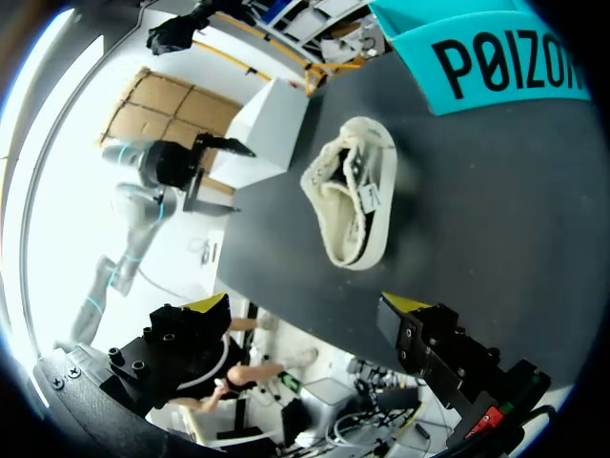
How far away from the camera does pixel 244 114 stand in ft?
2.406

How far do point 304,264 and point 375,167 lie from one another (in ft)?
0.733

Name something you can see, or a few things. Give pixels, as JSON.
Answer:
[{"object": "shoebox", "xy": [495, 57]}, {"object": "shoe", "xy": [354, 205]}]

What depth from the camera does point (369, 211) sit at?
252 mm

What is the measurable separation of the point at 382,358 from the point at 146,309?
5.763 feet

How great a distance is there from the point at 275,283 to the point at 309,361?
3.433ft

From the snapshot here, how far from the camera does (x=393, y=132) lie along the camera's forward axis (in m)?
0.305

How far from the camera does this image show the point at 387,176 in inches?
10.35

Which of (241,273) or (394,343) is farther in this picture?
(241,273)

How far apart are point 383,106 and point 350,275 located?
1.088ft

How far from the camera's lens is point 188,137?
50.62 inches

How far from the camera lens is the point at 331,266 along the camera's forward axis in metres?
0.337

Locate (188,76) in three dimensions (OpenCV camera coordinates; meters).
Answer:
(-1.074, -1.376, 1.240)

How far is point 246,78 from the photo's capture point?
5.336 ft

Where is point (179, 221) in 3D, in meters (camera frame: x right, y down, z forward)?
(-0.986, -0.036, 1.377)

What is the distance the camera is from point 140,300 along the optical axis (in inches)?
44.80

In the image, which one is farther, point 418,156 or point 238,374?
point 238,374
